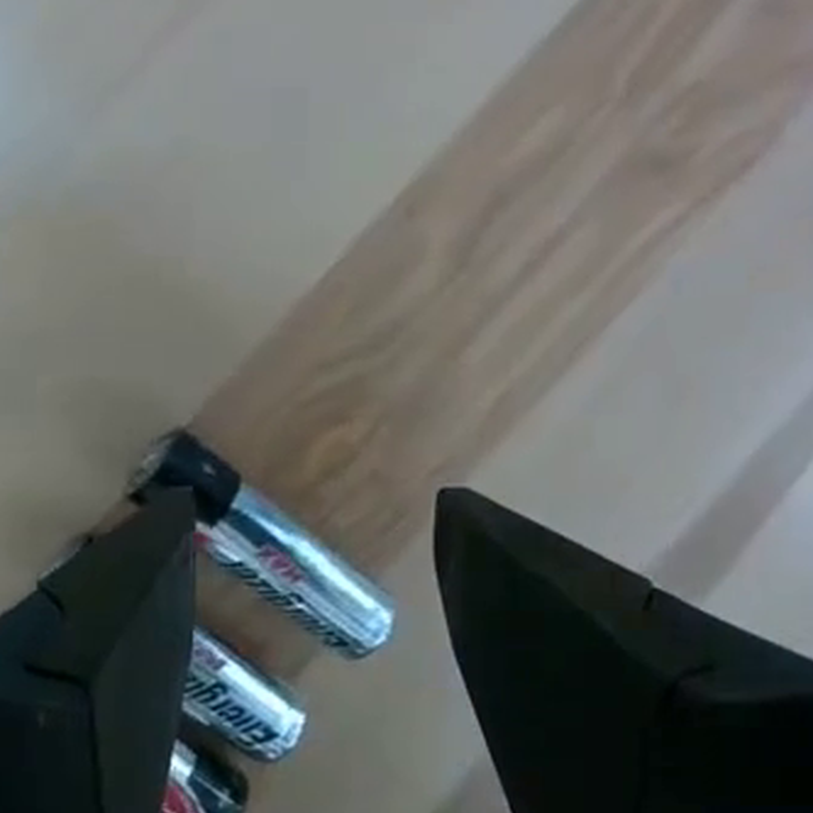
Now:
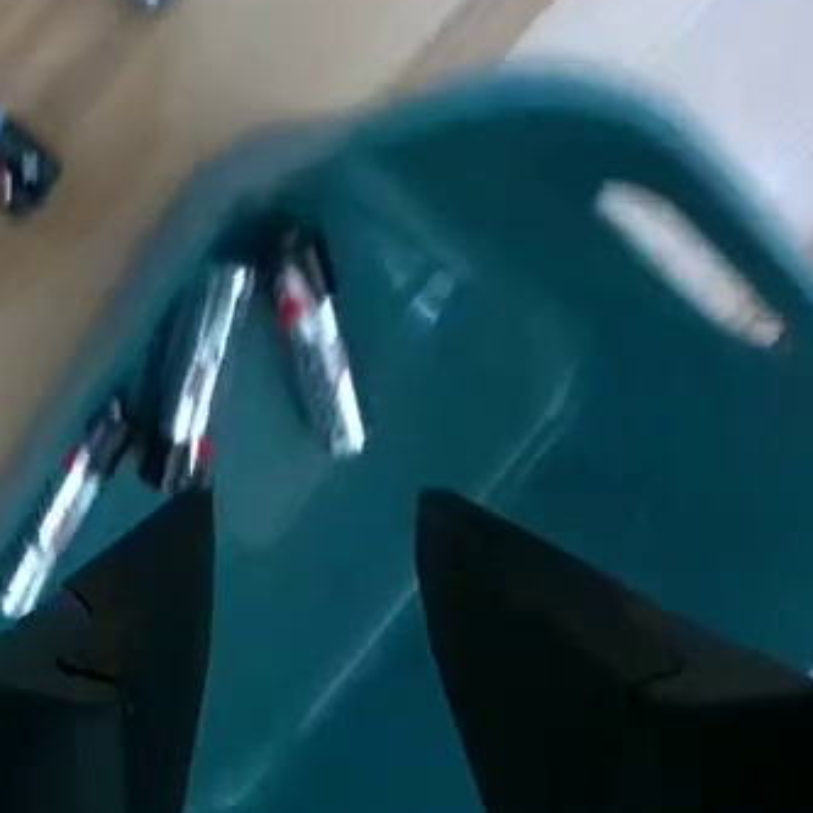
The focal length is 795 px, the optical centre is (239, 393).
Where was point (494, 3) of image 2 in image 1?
hidden
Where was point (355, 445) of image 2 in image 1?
out of view
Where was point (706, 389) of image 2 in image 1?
out of view
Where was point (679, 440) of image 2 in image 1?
out of view
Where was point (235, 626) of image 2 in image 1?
out of view
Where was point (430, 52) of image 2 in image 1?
hidden
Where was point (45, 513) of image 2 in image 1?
out of view
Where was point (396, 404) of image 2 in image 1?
out of view
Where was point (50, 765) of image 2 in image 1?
on the gripper
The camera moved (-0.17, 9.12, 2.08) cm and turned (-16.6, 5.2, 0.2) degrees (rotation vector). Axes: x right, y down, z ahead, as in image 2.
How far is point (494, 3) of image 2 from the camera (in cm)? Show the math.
In image 1: hidden, so can't triangulate
Depth ≈ 15.6 cm
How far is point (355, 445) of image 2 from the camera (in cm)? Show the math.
In image 1: out of view, so can't triangulate
Depth ≈ 19.7 cm
